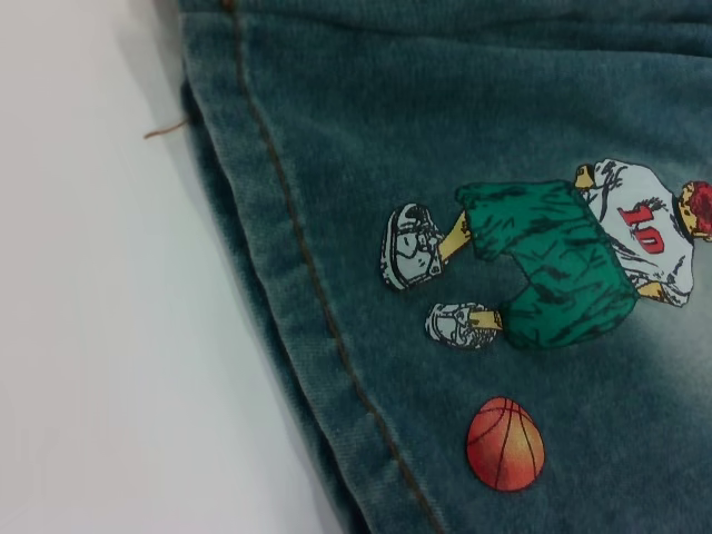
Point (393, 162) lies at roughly 21.2 cm from the camera.
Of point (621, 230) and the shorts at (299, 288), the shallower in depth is the shorts at (299, 288).
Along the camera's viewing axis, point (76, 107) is 17.9 cm out.
